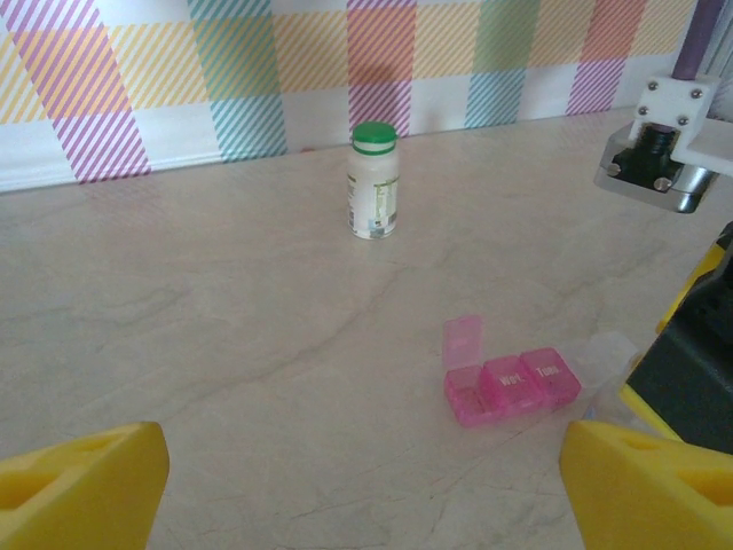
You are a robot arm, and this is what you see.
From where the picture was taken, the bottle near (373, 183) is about 41.4 cm away.
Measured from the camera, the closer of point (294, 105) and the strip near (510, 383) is the strip near (510, 383).
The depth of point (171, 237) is 46.2 cm.
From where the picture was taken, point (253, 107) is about 55.9 cm away.
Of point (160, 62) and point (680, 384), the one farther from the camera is point (160, 62).
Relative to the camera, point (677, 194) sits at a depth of 17.9 cm.
